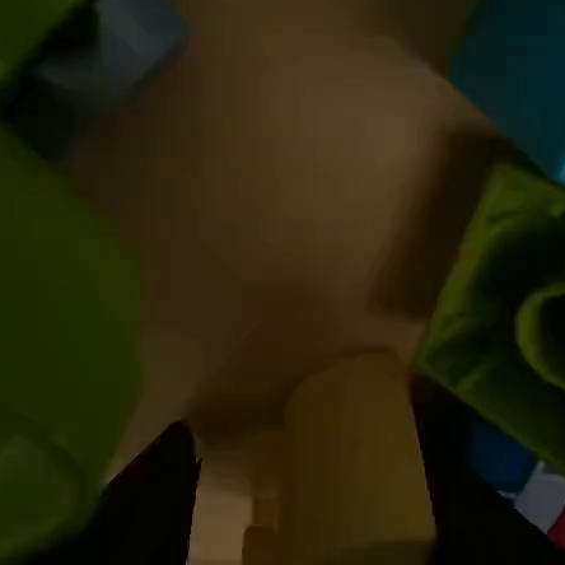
Operator: Looking at the image, how far left or right of the fingertips is the yellow block @ (358, 465) (cm)?
Robot: right 0.8
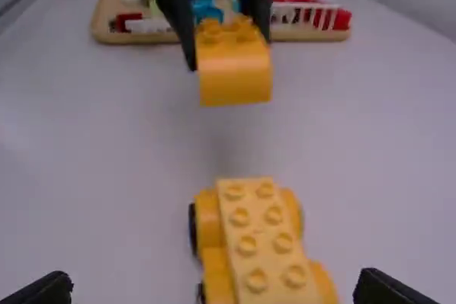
Operator: Looking at the image, how far left or right of the fingertips is the shallow tan tray @ (139, 38) (cm)?
Robot: left 9.6
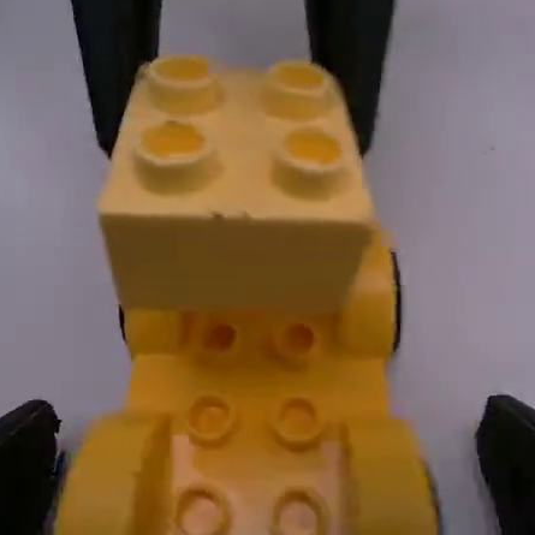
Operator: Looking at the image, how far left or right of the fingertips is the block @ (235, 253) (cm)?
Robot: left 0.5
